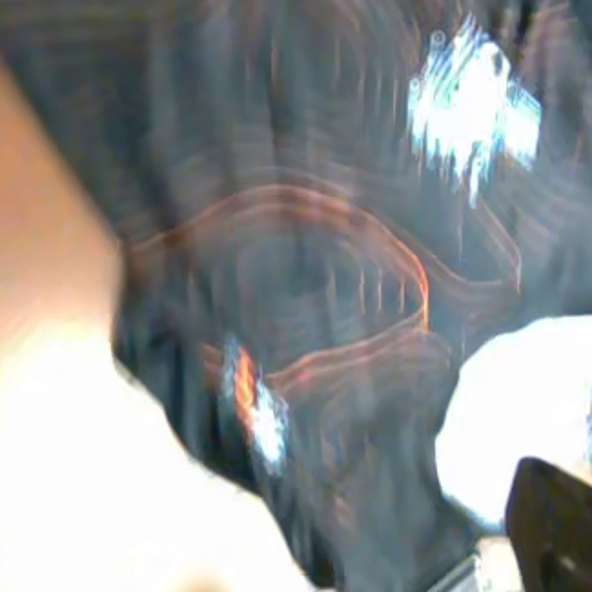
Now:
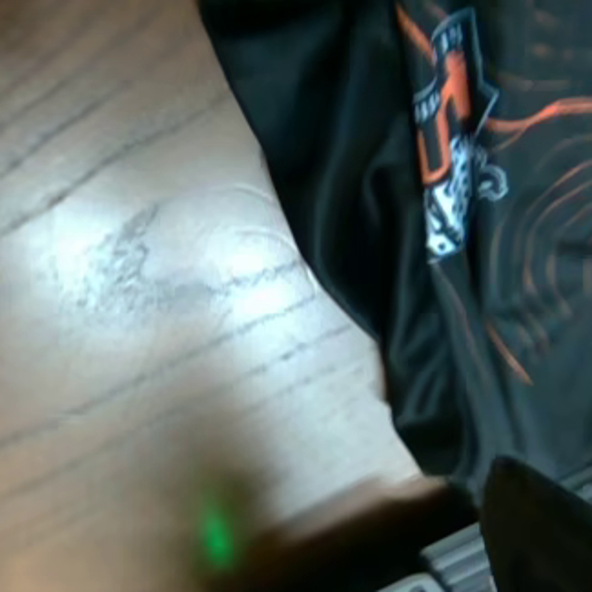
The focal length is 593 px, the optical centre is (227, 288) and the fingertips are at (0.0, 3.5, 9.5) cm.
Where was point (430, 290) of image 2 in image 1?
[275, 472]
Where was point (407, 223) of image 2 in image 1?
[246, 434]
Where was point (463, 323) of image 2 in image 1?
[305, 489]
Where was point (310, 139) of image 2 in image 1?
[175, 399]
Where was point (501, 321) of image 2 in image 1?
[332, 483]
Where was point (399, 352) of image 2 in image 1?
[274, 514]
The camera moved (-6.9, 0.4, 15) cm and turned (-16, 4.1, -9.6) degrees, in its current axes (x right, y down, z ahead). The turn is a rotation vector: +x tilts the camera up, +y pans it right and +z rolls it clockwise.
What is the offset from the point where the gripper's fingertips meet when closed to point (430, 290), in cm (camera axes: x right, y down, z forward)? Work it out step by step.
Same point in image 1: (275, 472)
Lens distortion: small
Without the rotation = (275, 472) rotated by (16, -4.1, 9.6) degrees = (215, 303)
Shift in x = 215 − 430 = -215 px
Pixels from centre = 215 − 227 = -12 px
Depth = (focal length × move right − pixels from centre × move ahead) ÷ shift = (593 × (-6.9) − (-12) × 15) ÷ (-215) = (-4091.7 − (-180)) ÷ (-215) = -3911.7 ÷ (-215) = 18.2 cm
Right of the camera = (x − centre x) × depth ÷ focal length = (430 − 227) × 18.2 ÷ 593 = 6.2 cm
Down from the camera = (y − centre y) × depth ÷ focal length = (290 − 288) × 18.2 ÷ 593 = 0.1 cm
From the fingertips = (right, down, depth) − fingertips = (6.2, 0.1, 18.2) − (0.0, 3.5, 9.5) = (6.2, -3.4, 8.7) cm
Between the fingers? no
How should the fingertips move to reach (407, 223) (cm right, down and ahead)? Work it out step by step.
Same point in image 1: (246, 434)
Lens distortion: small
Without the rotation = (246, 434) rotated by (16, -4.1, 9.6) degrees = (193, 264)
Shift in x = 193 − 407 = -214 px
Pixels from centre = 193 − 227 = -34 px
Depth = (focal length × move right − pixels from centre × move ahead) ÷ shift = (593 × (-6.9) − (-34) × 15) ÷ (-214) = (-4091.7 − (-510)) ÷ (-214) = -3581.7 ÷ (-214) = 16.7 cm
Right of the camera = (x − centre x) × depth ÷ focal length = (407 − 227) × 16.7 ÷ 593 = 5.1 cm
Down from the camera = (y − centre y) × depth ÷ focal length = (223 − 288) × 16.7 ÷ 593 = -1.8 cm
From the fingertips = (right, down, depth) − fingertips = (5.1, -1.8, 16.7) − (0.0, 3.5, 9.5) = (5.1, -5.3, 7.2) cm
Between the fingers? no
